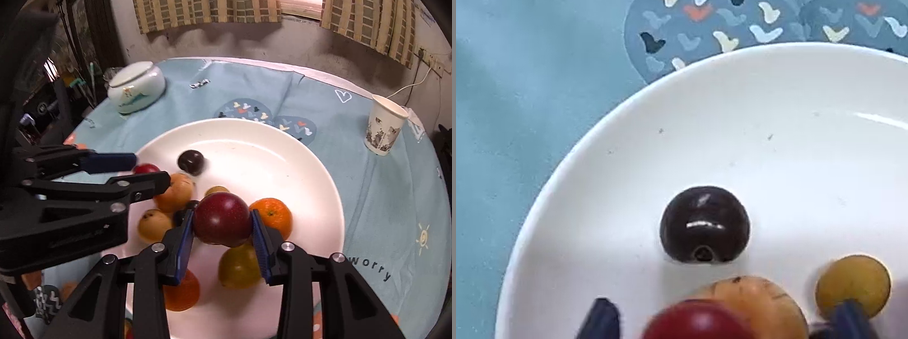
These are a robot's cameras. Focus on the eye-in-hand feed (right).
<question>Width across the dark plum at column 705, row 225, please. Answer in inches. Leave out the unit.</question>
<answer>1.3</answer>
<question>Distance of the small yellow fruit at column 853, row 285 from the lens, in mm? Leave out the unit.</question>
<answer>171</answer>
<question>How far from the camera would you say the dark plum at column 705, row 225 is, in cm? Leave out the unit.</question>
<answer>17.7</answer>
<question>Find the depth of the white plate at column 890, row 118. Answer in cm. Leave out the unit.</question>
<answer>22.6</answer>
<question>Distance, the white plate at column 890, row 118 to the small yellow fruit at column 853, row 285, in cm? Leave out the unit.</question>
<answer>9.1</answer>
